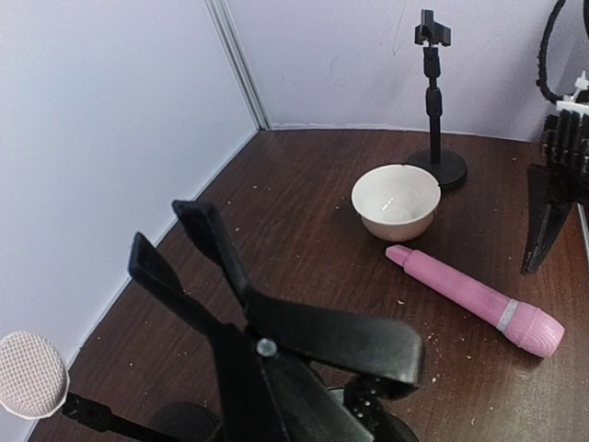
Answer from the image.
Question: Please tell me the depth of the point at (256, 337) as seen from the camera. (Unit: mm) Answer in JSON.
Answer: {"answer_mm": 72}

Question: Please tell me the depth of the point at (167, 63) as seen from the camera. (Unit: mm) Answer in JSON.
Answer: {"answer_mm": 539}

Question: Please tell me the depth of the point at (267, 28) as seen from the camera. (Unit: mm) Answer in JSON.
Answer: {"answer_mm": 611}

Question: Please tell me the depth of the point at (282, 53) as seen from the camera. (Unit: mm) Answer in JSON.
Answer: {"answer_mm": 652}

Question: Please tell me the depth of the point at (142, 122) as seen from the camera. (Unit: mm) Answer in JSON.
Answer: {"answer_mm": 520}

